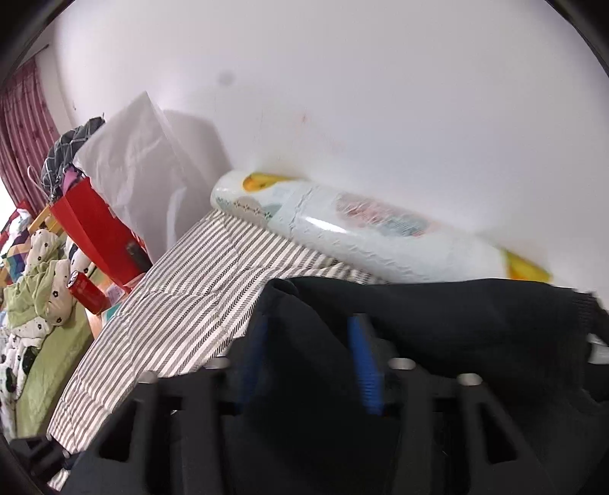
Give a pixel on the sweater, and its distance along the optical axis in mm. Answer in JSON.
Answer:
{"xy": [437, 316], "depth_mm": 112}

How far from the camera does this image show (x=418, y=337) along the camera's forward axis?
0.111 metres

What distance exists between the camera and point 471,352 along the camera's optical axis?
98 mm

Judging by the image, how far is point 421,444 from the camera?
4.1 centimetres

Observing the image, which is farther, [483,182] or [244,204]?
[244,204]

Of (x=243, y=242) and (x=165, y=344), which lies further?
(x=243, y=242)

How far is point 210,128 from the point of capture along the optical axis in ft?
0.737

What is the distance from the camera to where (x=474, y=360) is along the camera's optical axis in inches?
3.81

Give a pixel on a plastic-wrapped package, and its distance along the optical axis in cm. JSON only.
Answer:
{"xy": [361, 232], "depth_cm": 16.3}

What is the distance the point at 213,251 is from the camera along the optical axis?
0.220 metres

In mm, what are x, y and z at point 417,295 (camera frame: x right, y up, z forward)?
(62, -21, 124)

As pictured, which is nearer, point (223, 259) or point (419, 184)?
point (419, 184)

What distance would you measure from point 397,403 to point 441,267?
0.104 m

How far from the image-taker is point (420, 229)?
153mm

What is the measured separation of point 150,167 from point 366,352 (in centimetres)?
29.3

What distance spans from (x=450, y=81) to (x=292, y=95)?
0.116 metres

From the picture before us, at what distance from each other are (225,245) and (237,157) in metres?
0.100

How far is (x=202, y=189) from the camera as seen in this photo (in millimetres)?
278

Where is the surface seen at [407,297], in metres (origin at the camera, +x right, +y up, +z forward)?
(0.056, -0.022, 0.124)
